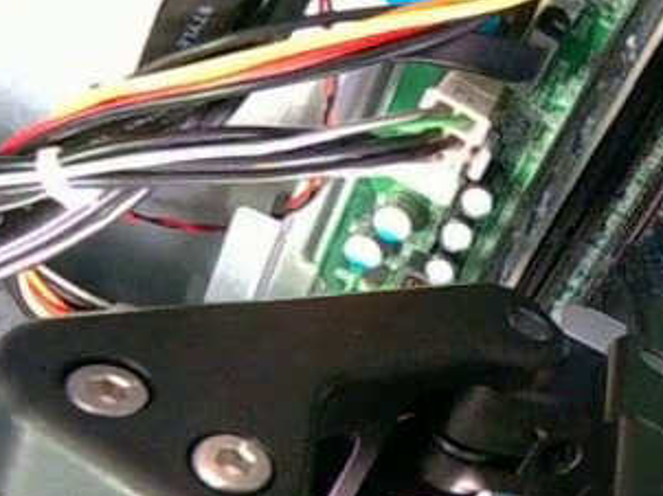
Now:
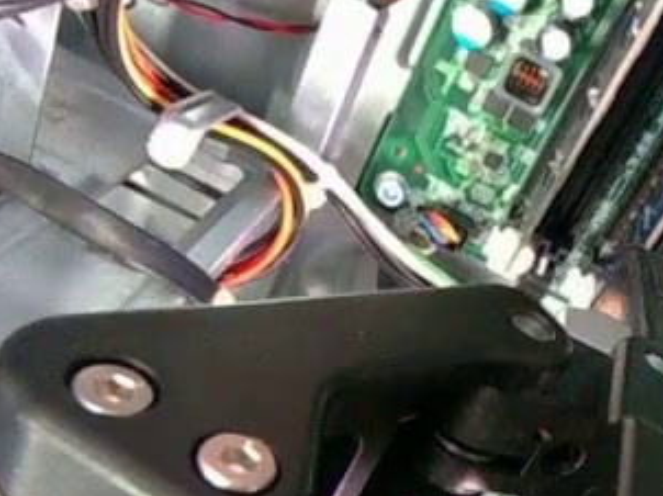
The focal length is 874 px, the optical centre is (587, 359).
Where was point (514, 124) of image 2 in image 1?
hidden
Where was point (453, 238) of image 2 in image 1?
hidden
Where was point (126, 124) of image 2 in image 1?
hidden
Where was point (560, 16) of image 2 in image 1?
[442, 248]
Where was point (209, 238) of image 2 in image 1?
hidden
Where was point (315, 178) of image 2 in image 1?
hidden
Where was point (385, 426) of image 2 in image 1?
on the gripper
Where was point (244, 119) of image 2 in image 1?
hidden
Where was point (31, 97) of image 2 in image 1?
out of view
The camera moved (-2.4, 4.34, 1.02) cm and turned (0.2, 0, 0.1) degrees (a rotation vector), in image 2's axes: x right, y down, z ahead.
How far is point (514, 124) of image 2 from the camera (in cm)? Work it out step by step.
Same point in image 1: hidden, so can't triangulate
Depth by eye ≈ 18.7 cm
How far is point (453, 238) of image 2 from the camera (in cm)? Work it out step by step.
Same point in image 1: hidden, so can't triangulate
Depth by eye ≈ 19.6 cm
